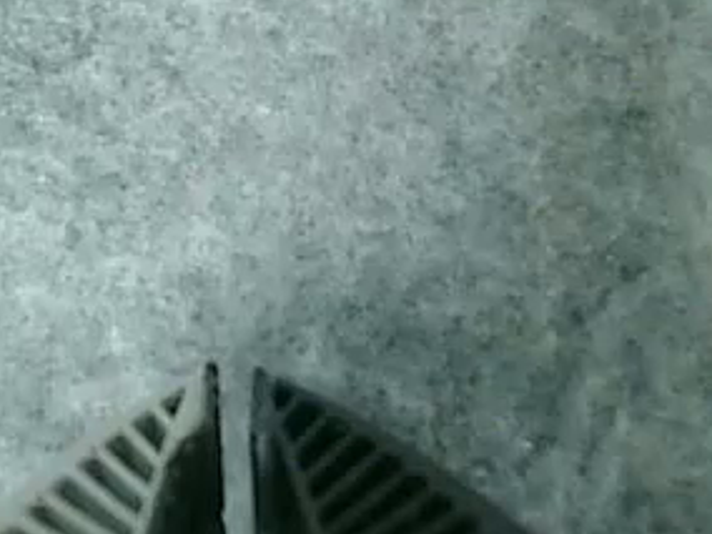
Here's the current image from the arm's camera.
Compute the depth of the spot at (710, 324) in camera coordinates. (Unit: cm) A rough figure will do. Write numbers in words.
sixteen centimetres
Compute the depth of the spot at (121, 312) in camera coordinates. (Unit: cm) A rough figure will do. Write numbers in words.
sixteen centimetres
Compute the depth of the spot at (362, 196) in camera coordinates. (Unit: cm) A rough figure will do. Write numbers in words.
sixteen centimetres
